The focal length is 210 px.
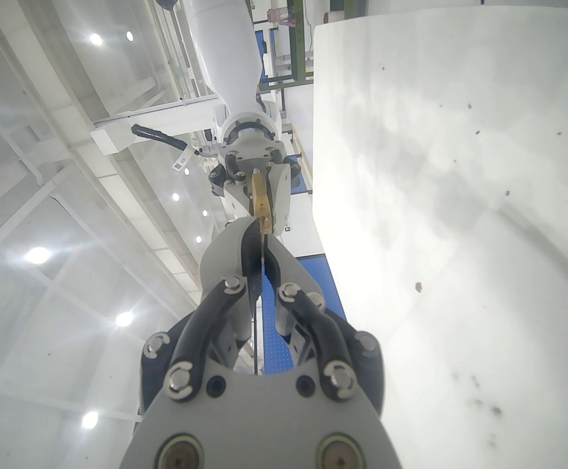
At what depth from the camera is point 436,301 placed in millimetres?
209

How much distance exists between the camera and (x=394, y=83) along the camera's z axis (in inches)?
9.03

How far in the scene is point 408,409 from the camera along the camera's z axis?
279 millimetres

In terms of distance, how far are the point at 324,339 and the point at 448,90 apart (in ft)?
0.721

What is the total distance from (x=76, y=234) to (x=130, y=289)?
135.4 cm

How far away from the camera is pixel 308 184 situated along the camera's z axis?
13.121 feet

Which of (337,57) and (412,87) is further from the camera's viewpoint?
(337,57)

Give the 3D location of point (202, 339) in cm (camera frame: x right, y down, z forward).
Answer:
(-2.2, 3.5, 7.1)

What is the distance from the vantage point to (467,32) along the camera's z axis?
0.130 metres

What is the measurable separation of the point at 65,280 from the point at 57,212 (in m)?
1.004

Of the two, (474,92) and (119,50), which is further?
(119,50)

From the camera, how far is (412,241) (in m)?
0.242

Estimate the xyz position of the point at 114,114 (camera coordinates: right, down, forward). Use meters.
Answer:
(-2.689, -2.125, 3.523)

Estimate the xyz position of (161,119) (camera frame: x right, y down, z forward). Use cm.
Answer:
(-197.8, -216.5, 381.0)

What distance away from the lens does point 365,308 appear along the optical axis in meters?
0.417

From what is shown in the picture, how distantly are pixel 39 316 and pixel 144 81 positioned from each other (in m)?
4.297

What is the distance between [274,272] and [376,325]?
34.9 cm

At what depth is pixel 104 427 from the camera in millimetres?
3133

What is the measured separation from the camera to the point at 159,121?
383.7cm

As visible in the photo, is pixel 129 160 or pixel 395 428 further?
pixel 129 160

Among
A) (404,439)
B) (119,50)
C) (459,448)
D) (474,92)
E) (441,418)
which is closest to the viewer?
(474,92)

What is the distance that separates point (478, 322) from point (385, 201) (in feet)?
0.578

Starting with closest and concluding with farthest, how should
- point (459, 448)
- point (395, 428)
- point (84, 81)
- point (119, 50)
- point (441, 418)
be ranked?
point (459, 448) → point (441, 418) → point (395, 428) → point (84, 81) → point (119, 50)
